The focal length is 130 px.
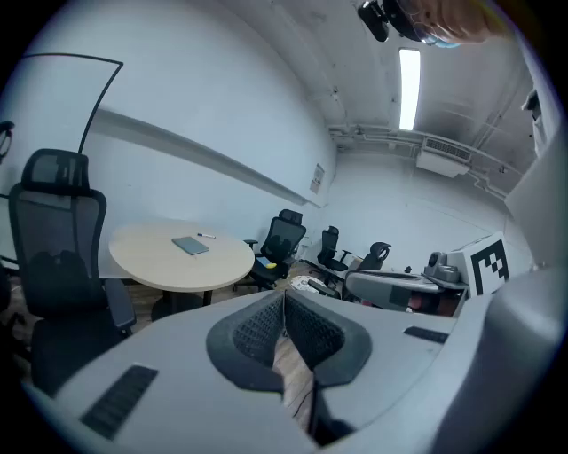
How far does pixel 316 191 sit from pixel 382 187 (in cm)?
150.4

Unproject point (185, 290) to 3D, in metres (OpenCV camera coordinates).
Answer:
(-0.439, 0.287, 0.484)

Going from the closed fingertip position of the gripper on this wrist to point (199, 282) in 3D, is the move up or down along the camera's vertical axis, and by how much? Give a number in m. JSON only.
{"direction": "down", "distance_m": 0.210}

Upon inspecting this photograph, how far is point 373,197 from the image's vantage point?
8.685 ft

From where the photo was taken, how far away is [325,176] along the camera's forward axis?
9.533 feet

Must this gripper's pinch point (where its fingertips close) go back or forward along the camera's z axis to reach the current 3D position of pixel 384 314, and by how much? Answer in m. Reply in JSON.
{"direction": "back", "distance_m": 0.057}

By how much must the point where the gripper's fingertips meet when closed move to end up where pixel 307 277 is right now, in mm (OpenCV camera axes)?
(281, 608, 1517)

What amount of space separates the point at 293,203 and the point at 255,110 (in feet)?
5.55

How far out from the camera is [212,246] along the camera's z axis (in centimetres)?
91.3

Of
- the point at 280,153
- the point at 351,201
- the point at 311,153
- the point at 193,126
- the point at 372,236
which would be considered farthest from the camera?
the point at 351,201

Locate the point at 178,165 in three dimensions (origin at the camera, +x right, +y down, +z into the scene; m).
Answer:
(-0.997, -0.574, 1.007)

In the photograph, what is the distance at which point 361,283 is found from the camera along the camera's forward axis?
12.7 cm

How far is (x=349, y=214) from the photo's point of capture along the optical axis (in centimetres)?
295.2

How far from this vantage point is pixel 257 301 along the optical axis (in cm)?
9.3

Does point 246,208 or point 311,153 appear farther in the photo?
point 311,153

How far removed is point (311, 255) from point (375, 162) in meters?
2.79

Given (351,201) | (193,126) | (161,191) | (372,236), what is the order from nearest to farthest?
(193,126) → (161,191) → (372,236) → (351,201)

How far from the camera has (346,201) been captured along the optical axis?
3.00 meters

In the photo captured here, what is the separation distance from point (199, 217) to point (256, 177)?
2.971 ft

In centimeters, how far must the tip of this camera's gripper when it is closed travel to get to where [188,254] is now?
84.1

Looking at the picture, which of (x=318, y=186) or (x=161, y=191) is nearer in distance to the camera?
(x=161, y=191)

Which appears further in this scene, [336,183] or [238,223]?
[336,183]

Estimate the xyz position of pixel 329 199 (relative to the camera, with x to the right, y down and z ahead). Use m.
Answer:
(1.136, -0.663, 3.259)

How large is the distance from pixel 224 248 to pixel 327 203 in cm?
288.2

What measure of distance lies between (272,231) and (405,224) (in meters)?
2.67

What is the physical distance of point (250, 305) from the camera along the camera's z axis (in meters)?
0.08

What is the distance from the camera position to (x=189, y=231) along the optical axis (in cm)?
98.7
